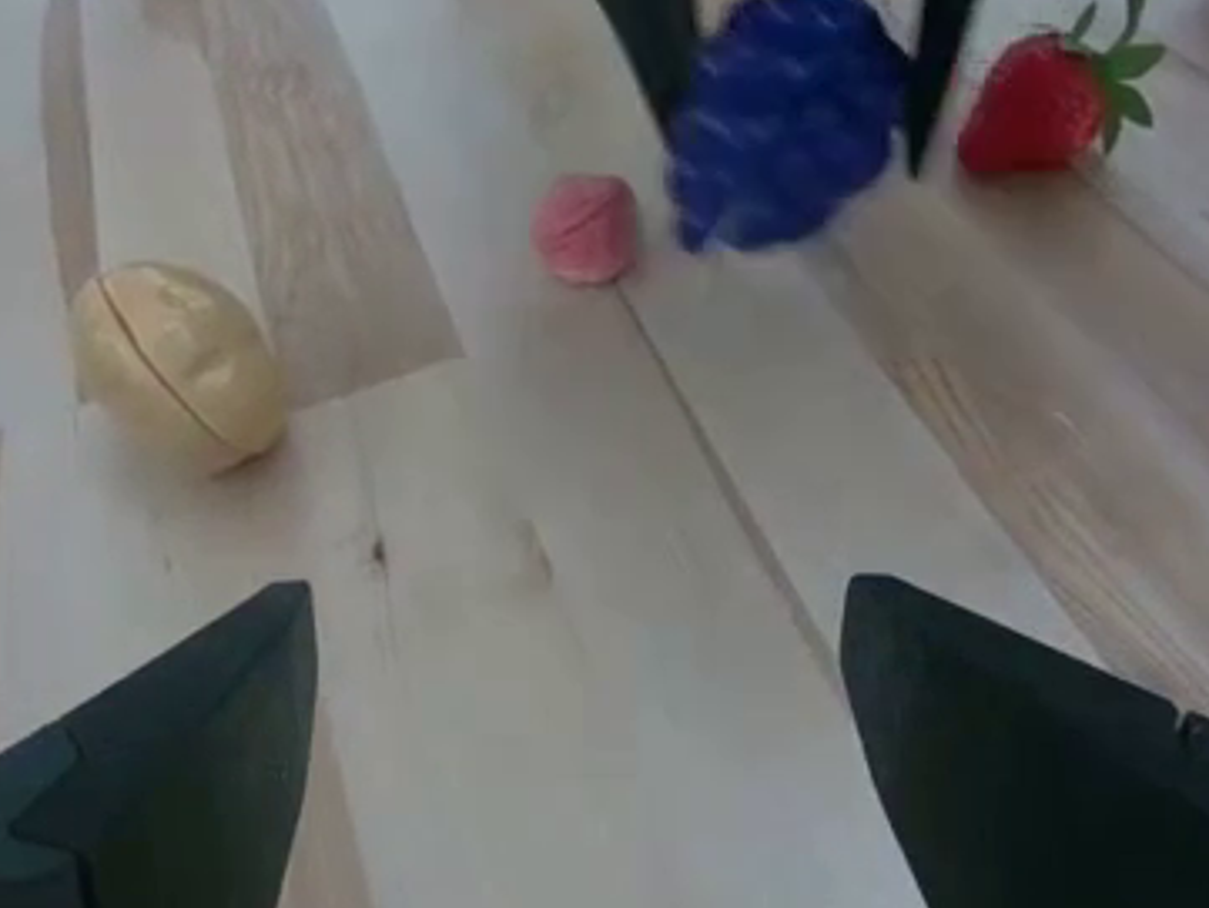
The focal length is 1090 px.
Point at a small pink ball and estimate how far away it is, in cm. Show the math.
Pixel: (584, 212)
Endpoints: (586, 175), (586, 283)
Span in pixels = 283 − 175 = 108 px
Actual span ≈ 2.7 cm
Distance = focal length × actual span / span in pixels = 1090 × 2.7 / 108 = 27.2 cm
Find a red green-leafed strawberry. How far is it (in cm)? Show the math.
Pixel: (1059, 102)
Endpoints: (1034, 35), (1083, 152)
Span in pixels = √((1083 − 1034)² + (152 − 35)²) = 127 px
Actual span ≈ 3.2 cm
Distance = focal length × actual span / span in pixels = 1090 × 3.2 / 127 = 27.5 cm
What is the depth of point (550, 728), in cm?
20.7
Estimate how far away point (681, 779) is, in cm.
19.7
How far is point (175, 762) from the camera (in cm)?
6.9
